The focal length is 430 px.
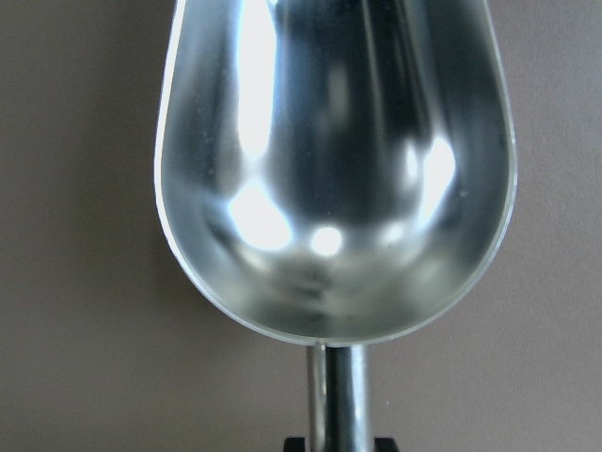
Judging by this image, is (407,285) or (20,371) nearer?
(407,285)

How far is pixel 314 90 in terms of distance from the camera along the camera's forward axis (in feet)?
0.485

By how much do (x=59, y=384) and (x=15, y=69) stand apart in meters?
0.126

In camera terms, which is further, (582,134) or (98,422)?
(98,422)

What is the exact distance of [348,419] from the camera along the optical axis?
112 millimetres

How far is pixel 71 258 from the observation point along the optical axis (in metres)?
0.172

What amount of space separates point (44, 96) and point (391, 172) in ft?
0.428

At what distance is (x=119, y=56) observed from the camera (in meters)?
0.158

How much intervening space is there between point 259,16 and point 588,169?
0.128 m

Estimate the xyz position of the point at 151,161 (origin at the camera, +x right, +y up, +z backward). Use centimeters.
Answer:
(-5.7, 2.4, -16.4)

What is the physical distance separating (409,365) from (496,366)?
34 millimetres

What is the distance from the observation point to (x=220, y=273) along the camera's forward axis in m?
0.135

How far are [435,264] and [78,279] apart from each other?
0.447ft

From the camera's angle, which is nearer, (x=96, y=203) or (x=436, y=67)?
(x=436, y=67)

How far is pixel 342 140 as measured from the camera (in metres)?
0.148

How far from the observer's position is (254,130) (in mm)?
146

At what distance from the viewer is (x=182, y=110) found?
13.7 centimetres

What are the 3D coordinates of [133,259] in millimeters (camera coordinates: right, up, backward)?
(-66, -14, -171)

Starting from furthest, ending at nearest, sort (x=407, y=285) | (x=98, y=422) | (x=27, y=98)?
(x=98, y=422) → (x=27, y=98) → (x=407, y=285)

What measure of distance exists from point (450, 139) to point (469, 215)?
0.026 meters

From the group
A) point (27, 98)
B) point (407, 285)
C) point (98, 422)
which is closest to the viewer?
point (407, 285)

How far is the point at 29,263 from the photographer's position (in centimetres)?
17.3

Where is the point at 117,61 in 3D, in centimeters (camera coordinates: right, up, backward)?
(-6.7, 5.9, -15.8)
